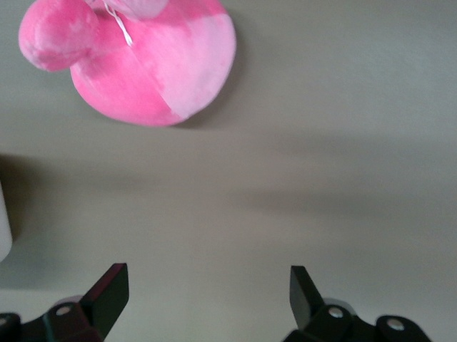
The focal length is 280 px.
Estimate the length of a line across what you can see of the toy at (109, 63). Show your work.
Real size ≈ 19.6 cm
Endpoints: (31, 63), (232, 63)
Apparent size = 232 - 31 = 201 px
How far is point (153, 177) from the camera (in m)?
0.427
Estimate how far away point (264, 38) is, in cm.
36.6
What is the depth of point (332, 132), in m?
0.402
